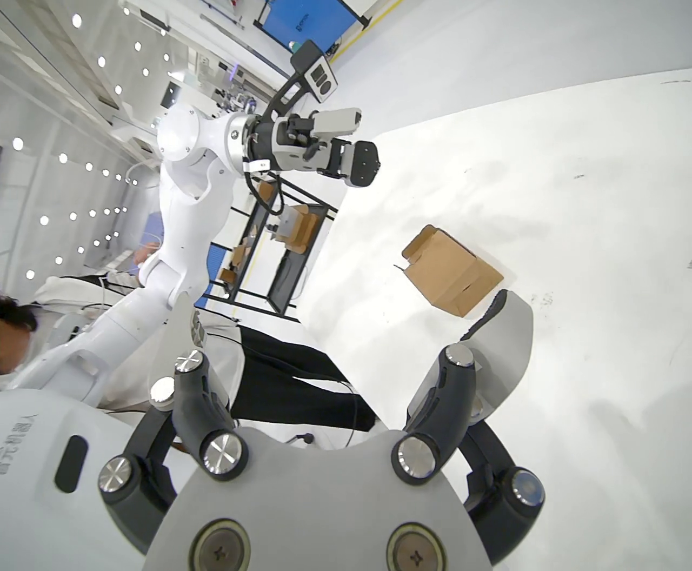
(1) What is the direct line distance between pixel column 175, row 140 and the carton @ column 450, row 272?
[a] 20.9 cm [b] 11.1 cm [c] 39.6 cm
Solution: [c] 39.6 cm
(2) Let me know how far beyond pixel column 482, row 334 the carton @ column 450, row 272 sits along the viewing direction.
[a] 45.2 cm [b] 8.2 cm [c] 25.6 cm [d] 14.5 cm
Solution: [c] 25.6 cm
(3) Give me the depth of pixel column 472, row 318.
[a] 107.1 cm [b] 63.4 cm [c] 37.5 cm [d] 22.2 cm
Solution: [c] 37.5 cm
